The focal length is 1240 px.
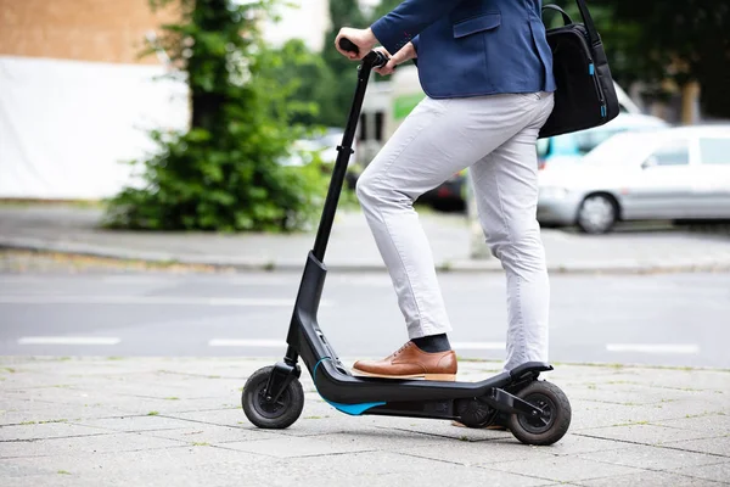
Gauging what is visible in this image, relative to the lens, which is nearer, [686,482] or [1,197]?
[686,482]

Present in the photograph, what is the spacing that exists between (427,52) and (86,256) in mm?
11060

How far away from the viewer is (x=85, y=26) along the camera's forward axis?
28.4 metres

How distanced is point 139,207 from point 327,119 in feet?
148

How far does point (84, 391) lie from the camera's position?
547cm

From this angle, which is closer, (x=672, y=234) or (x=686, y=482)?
(x=686, y=482)

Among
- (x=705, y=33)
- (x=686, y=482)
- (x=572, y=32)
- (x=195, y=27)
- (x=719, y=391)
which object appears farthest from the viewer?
(x=705, y=33)

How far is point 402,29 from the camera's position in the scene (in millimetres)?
4125

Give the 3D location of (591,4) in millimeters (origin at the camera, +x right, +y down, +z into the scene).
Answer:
(4595, -4841, 25203)

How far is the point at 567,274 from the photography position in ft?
44.8

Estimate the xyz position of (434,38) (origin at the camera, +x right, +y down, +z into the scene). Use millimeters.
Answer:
(238, -699, 4242)

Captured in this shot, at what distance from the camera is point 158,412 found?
4840 millimetres

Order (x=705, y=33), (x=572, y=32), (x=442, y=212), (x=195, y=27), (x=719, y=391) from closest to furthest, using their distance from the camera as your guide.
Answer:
(x=572, y=32) < (x=719, y=391) < (x=195, y=27) < (x=705, y=33) < (x=442, y=212)

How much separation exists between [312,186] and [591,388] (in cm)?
1265

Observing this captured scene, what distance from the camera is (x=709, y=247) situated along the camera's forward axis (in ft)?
53.9

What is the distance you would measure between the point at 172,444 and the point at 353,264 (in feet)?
31.7

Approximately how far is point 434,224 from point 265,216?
453 centimetres

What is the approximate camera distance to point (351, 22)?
69250 millimetres

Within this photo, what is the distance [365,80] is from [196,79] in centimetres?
1329

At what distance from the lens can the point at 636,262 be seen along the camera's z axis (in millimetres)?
14086

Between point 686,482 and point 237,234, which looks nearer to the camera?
point 686,482

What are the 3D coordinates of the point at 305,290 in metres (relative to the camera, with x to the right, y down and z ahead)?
(-0.21, 0.17, 4.49)

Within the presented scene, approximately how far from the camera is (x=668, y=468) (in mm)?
3746
